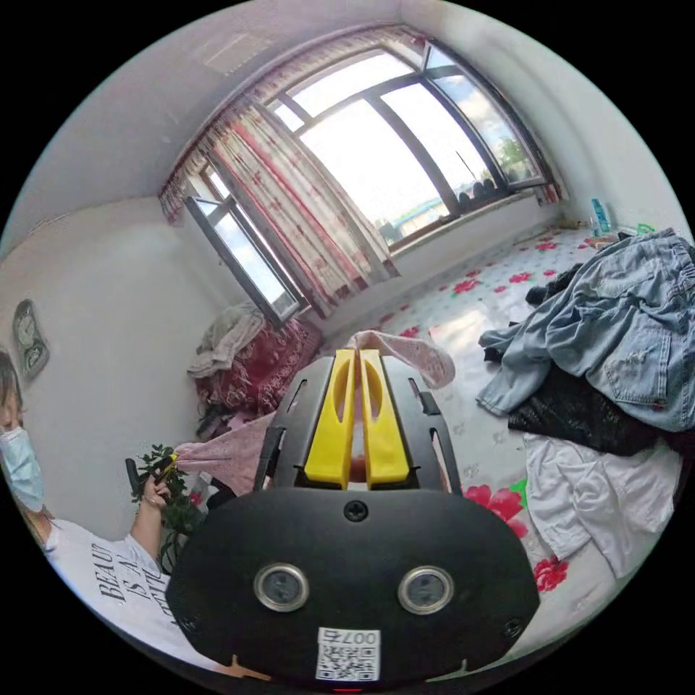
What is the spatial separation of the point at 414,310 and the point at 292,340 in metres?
1.10

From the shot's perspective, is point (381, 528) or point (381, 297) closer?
point (381, 528)

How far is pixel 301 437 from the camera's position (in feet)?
0.23

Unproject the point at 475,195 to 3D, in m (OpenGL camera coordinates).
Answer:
(1.371, 1.666, -1.507)

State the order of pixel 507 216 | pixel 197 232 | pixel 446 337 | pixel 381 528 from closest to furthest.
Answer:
pixel 381 528
pixel 446 337
pixel 507 216
pixel 197 232

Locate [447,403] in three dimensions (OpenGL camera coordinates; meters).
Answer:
(0.376, -0.186, -0.686)

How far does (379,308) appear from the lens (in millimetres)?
1895

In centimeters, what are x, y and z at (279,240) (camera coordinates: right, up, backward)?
(-59.8, 101.6, -163.7)

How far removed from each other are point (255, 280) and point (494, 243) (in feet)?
7.53

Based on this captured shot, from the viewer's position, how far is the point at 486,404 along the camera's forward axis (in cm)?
55.7

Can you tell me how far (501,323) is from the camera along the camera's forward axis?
0.81 metres

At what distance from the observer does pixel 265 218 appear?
1.54 m

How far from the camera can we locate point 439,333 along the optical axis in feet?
3.54

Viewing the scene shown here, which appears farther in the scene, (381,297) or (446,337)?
(381,297)

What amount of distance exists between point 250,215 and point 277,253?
1.618 feet

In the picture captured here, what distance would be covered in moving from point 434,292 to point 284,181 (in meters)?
1.64

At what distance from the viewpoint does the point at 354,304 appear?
193.8cm

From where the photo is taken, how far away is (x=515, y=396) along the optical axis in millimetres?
487

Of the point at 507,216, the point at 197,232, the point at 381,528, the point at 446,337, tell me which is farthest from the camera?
the point at 197,232

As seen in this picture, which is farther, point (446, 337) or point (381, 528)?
point (446, 337)

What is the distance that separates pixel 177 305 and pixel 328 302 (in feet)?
4.86

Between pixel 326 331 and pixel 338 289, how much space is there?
486 millimetres

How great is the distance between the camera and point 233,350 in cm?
135.2
